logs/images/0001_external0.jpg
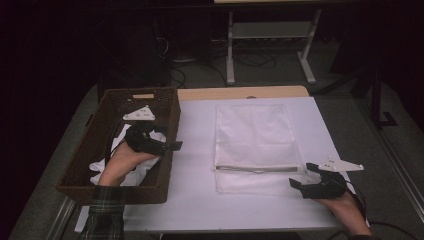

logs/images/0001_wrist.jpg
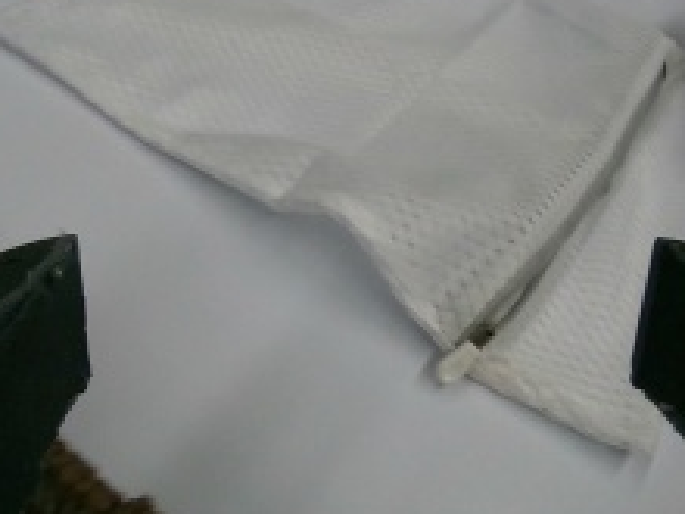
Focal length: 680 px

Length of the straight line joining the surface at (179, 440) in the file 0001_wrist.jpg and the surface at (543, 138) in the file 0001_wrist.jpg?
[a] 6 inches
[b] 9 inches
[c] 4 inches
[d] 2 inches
[b] 9 inches
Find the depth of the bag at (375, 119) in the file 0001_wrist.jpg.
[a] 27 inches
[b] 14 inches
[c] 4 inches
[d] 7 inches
[b] 14 inches
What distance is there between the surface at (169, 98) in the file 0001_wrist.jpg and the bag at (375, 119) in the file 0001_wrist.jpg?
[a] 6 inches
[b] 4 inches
[b] 4 inches
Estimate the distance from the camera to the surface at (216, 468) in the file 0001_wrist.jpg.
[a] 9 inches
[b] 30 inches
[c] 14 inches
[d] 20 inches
[a] 9 inches
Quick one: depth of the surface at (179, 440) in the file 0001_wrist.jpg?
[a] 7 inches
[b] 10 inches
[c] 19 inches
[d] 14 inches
[b] 10 inches
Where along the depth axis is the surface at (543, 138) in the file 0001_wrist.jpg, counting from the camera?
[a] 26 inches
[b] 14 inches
[b] 14 inches
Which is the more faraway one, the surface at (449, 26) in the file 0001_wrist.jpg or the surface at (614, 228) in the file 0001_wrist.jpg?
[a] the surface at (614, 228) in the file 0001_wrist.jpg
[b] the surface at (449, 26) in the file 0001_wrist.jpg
[b] the surface at (449, 26) in the file 0001_wrist.jpg
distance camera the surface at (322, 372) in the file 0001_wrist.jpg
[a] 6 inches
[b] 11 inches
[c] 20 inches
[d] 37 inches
[b] 11 inches
